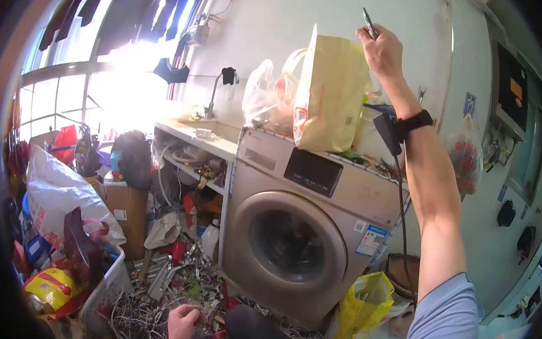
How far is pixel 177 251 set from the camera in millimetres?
897

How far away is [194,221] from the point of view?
127.9cm

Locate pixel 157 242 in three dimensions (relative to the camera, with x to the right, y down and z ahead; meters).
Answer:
(-0.733, 0.448, 0.963)

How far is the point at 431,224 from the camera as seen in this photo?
0.194 metres

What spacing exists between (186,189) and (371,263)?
1240mm

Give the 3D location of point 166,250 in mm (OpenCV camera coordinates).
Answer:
(-680, 505, 980)

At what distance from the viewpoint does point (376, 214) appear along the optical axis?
46.4 cm

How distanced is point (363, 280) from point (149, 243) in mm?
1220

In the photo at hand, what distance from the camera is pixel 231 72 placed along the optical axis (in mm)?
1236

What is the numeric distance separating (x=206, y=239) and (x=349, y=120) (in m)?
0.931

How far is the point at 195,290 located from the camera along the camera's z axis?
0.811 m

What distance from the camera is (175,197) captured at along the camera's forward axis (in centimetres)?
141.4

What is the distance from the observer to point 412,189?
0.794 ft

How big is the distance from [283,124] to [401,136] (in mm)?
483

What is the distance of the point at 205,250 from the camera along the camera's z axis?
0.999 meters

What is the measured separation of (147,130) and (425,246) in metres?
1.694

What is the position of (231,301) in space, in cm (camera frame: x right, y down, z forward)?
(-22.3, 68.9, 79.2)

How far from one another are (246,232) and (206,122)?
0.987 meters
